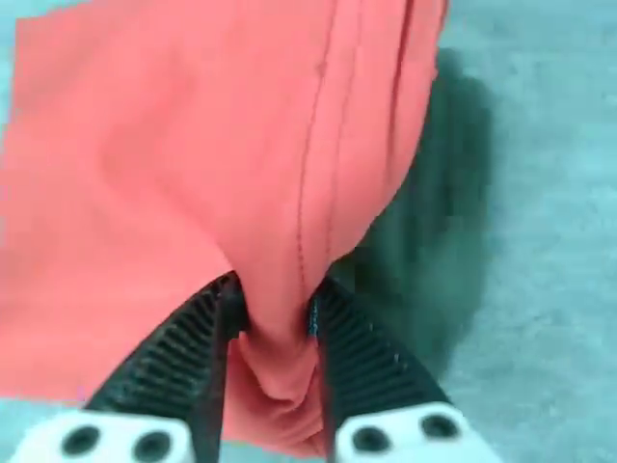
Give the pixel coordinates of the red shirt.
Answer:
[192,146]

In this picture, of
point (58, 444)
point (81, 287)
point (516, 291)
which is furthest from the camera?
point (516, 291)

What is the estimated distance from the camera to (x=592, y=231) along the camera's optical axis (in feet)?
0.769

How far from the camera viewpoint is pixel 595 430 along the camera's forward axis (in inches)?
10.05

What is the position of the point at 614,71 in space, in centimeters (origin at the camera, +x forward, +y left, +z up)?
(21.8, -15.6, 7.7)

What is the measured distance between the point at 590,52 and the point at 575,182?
64 mm

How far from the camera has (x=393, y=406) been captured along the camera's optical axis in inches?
3.32

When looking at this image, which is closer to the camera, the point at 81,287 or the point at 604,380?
the point at 81,287

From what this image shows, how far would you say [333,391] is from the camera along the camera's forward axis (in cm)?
8.9

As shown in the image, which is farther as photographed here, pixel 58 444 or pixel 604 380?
pixel 604 380

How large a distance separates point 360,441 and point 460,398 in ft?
0.649

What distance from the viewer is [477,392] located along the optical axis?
0.246m

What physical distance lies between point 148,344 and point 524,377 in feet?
0.737

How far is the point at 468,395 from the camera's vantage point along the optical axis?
9.67 inches

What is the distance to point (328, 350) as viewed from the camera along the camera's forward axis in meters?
0.101

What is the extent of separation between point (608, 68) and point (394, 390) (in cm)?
21.7

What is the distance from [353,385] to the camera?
9.0 centimetres

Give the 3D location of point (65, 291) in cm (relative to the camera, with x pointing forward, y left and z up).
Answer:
(21.0, 11.3, -3.1)
